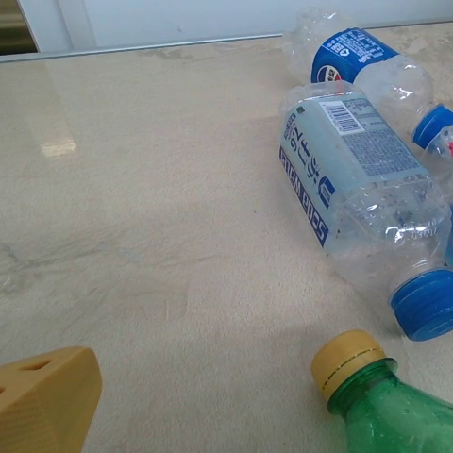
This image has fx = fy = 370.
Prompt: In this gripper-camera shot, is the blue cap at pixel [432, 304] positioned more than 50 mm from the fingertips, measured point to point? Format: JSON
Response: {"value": true}

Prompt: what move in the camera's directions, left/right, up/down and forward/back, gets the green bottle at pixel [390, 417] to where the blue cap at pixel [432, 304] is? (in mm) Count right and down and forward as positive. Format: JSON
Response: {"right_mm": 26, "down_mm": -32, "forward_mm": 28}

